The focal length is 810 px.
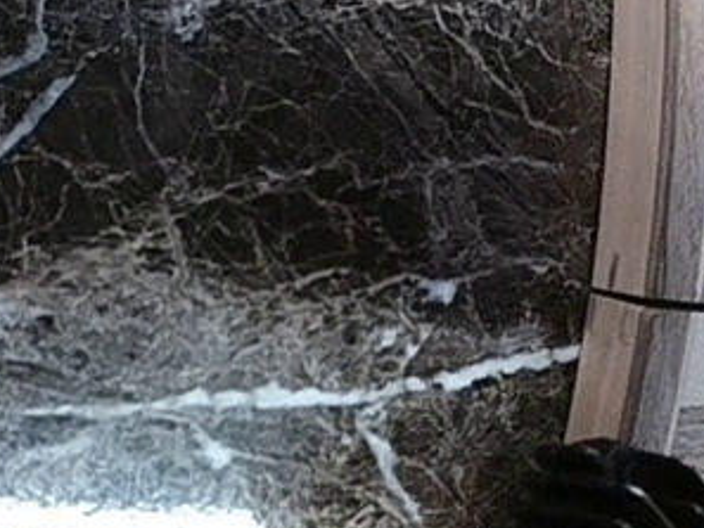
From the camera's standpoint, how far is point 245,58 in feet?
0.60

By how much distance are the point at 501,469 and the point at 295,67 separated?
0.416ft

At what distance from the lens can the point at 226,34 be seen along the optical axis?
0.591 feet

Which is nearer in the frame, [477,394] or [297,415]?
[297,415]

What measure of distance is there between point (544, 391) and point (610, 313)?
3.0 cm

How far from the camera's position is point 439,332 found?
0.702ft

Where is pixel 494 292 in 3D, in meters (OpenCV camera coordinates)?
(0.039, 0.008, 0.220)

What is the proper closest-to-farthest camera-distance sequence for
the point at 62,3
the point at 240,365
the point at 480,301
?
1. the point at 62,3
2. the point at 240,365
3. the point at 480,301

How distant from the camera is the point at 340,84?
19.4 cm

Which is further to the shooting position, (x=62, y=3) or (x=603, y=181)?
(x=603, y=181)

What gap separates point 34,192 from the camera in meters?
0.17

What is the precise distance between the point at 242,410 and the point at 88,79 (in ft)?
0.28

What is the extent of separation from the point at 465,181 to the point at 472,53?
0.03 meters

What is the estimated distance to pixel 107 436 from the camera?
0.589 feet

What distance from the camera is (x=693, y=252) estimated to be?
0.711 ft

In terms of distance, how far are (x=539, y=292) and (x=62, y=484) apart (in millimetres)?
137

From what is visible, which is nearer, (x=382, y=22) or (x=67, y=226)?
(x=67, y=226)

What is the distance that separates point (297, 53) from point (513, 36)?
6.4 cm

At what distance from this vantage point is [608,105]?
0.23 meters

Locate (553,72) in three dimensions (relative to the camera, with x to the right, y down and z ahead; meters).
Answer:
(0.057, -0.053, 0.220)

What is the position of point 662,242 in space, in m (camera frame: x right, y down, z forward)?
(0.085, -0.006, 0.211)

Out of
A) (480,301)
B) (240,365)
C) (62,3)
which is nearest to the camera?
(62,3)

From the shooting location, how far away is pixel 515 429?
0.755 feet
